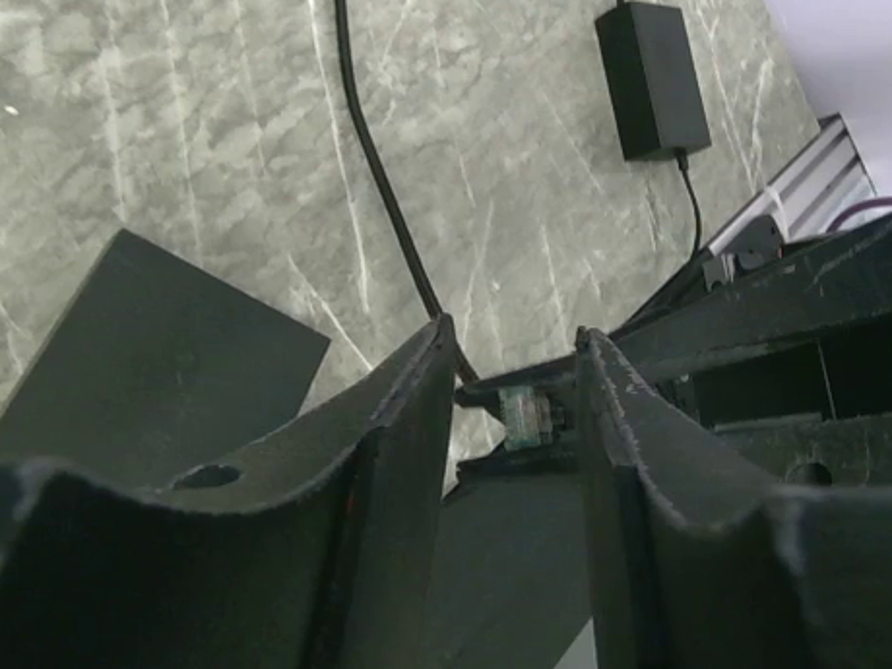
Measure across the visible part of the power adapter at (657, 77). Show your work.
Actual size ≈ 6.4 cm
Opposite edges: (608, 88), (695, 70)
Apparent size = √((695 - 608)² + (88 - 70)²) = 89 px
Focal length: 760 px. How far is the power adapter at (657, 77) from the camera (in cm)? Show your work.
Distance from the camera = focal length · actual size / apparent size = 760 · 6.4 / 89 = 54.7 cm
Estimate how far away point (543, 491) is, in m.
0.434
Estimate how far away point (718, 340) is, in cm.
17.0
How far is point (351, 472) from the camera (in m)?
0.082
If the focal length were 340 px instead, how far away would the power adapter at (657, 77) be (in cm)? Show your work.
Distance from the camera = focal length · actual size / apparent size = 340 · 6.4 / 89 = 24.4 cm
